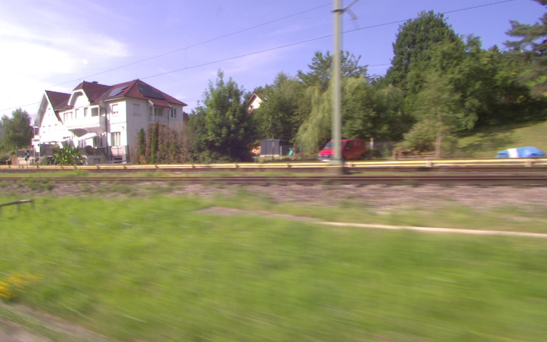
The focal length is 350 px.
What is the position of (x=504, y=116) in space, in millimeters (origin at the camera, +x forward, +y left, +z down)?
(37654, -23683, -5410)

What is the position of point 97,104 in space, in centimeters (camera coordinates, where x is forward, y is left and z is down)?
(4612, 2392, -870)

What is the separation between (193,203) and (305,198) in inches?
103

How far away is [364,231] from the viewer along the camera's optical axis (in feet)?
18.2

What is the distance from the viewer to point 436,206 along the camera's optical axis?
704cm

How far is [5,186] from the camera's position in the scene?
45.8 ft

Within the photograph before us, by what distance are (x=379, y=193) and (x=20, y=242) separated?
6.98 meters

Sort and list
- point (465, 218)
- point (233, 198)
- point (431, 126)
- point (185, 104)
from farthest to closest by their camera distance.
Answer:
point (185, 104) → point (431, 126) → point (233, 198) → point (465, 218)

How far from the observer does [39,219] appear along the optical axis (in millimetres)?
7411

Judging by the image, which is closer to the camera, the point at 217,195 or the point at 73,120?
the point at 217,195

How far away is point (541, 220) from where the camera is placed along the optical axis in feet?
20.0

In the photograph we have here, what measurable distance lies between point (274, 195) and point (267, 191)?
1.38ft

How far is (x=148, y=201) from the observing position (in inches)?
346

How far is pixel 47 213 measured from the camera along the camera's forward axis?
8280 millimetres

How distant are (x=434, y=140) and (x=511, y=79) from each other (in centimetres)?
1793

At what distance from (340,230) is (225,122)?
80.7 feet

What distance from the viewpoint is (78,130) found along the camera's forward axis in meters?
50.8

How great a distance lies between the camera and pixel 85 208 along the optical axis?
7.67 m

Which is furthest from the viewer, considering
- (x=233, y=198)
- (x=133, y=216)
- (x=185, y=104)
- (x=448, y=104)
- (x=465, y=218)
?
(x=185, y=104)

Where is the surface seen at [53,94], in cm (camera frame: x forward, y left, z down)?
(5565, 3631, -1207)

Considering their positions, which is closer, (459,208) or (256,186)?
(459,208)

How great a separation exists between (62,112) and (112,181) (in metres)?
49.7

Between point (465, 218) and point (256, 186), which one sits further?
point (256, 186)
